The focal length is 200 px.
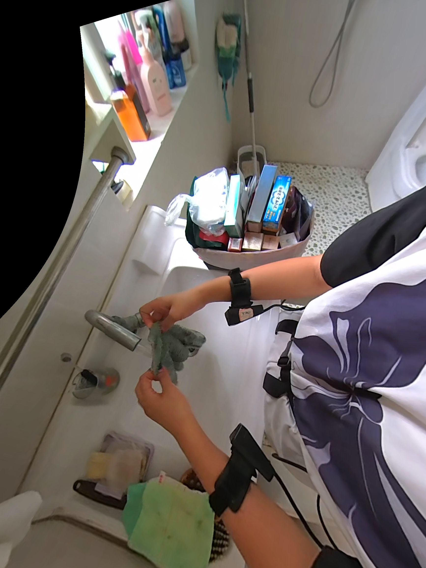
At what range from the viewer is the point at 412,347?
0.161 meters

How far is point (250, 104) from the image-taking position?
1435mm

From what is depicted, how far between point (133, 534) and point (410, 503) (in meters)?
0.499

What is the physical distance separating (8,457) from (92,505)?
0.668 feet

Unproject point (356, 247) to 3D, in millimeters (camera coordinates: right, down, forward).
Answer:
(192, -49, 262)

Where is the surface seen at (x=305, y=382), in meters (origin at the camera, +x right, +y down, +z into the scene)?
(0.126, 0.134, 0.265)

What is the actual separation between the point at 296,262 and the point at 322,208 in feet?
5.503

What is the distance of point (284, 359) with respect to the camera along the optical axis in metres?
0.350

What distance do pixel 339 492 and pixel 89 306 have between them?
56.0 centimetres

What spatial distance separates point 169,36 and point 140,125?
405 mm

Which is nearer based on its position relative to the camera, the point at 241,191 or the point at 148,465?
the point at 241,191

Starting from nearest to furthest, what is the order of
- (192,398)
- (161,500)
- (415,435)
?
(415,435)
(161,500)
(192,398)

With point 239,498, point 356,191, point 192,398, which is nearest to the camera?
point 239,498

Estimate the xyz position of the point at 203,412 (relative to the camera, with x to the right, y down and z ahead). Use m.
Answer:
(-0.027, 0.369, 0.564)

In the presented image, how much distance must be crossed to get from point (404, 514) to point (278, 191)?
0.437m

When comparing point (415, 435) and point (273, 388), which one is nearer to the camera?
point (415, 435)

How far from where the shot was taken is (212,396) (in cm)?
59.4

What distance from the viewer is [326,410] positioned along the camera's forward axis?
0.219 m

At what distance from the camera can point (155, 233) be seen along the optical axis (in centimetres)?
64.7

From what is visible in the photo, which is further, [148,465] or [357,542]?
[148,465]

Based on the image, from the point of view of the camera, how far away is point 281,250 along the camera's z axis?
0.422 metres

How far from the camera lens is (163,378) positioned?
0.347 metres

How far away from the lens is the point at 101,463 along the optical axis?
0.447 m
